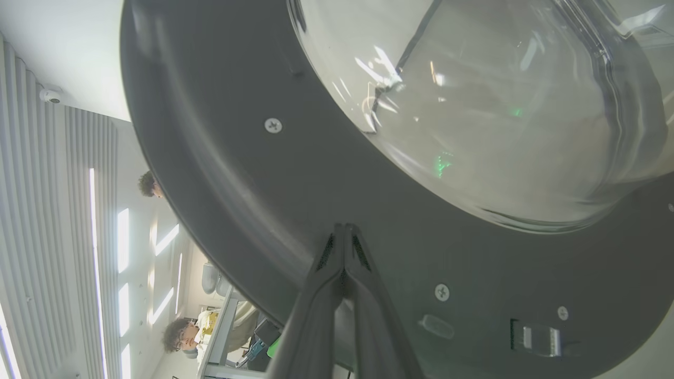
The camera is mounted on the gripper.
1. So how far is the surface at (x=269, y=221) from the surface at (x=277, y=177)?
2.2 centimetres
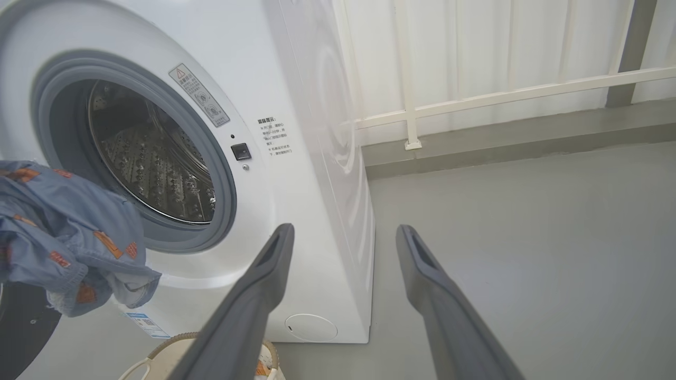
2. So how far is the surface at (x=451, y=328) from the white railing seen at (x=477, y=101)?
126.0 centimetres
